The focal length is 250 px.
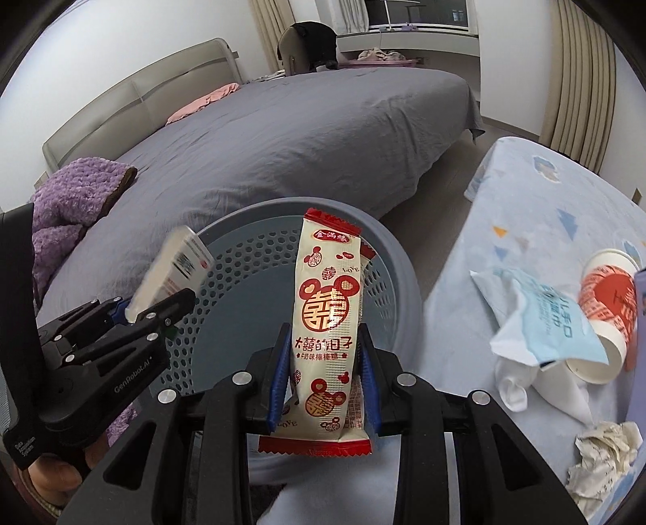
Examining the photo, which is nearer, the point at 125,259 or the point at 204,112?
the point at 125,259

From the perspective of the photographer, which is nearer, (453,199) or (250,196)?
(250,196)

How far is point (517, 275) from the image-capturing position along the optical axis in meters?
0.116

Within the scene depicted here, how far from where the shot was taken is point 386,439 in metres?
0.120

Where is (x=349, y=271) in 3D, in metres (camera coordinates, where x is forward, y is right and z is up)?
(0.114, 0.011, 0.002)

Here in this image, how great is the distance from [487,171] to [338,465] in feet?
1.187

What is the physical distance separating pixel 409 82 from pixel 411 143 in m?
0.270

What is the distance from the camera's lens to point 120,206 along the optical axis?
40.0cm

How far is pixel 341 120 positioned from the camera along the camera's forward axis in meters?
0.418

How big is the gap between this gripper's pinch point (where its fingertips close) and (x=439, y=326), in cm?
8.4

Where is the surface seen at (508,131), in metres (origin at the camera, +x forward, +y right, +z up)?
(1.277, 1.426, 1.120)

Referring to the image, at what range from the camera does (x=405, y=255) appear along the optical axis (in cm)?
17.6

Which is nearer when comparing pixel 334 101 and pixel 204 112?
pixel 334 101

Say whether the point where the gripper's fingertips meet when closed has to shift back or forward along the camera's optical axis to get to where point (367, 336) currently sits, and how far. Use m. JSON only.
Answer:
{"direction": "back", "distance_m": 0.025}

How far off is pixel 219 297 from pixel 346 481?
266 mm

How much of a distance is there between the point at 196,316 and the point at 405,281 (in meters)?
0.249

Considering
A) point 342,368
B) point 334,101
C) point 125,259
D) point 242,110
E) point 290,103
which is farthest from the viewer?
point 242,110

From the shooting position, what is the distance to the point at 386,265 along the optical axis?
0.613 ft

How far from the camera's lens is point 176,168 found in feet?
1.375

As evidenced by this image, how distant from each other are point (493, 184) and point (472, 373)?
9.32 inches

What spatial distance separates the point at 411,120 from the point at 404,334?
60.8 centimetres

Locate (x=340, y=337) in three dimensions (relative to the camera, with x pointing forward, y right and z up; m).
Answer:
(0.098, 0.006, -0.025)

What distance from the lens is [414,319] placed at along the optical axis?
0.144 metres

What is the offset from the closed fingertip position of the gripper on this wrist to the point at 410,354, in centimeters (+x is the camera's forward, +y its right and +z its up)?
(0.3, 4.8, -0.9)

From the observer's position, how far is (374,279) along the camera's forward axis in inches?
9.20

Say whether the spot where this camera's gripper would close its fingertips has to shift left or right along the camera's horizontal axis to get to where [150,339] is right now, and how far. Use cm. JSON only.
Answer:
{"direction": "left", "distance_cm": 9.0}

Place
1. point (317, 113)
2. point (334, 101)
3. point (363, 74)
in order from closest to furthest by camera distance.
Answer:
point (317, 113) → point (334, 101) → point (363, 74)
